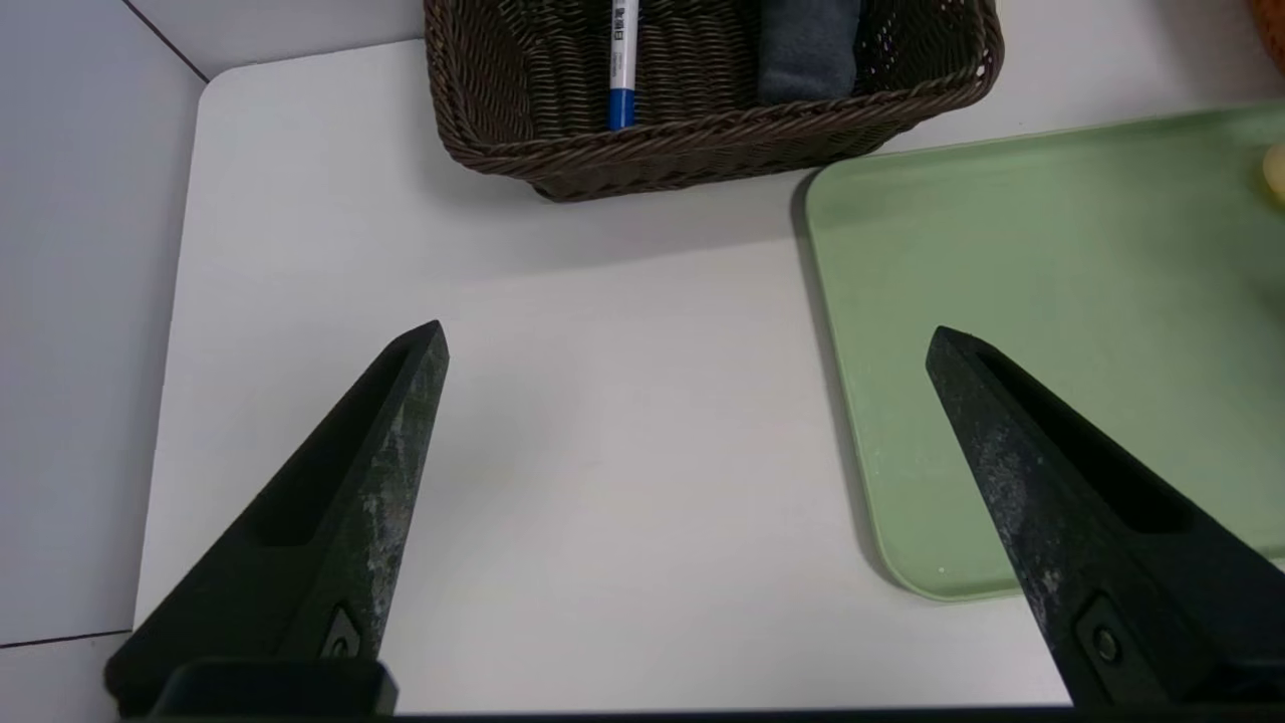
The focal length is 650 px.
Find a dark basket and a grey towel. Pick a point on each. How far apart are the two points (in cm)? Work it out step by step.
Dark basket: at (519, 51), depth ≈ 45.4 cm
Grey towel: at (805, 73), depth ≈ 38.5 cm
Difference across the image ≈ 19.0 cm
Depth difference = 45.4 − 38.5 = 6.9 cm
Straight-line distance = √(difference across the image² + depth difference²) = √(19.0² + 6.9²) = 20.2 cm
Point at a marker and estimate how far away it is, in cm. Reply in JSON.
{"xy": [626, 43], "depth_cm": 39.8}
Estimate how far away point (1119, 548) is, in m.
0.074
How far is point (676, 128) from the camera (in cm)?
32.9
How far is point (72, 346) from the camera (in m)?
0.368
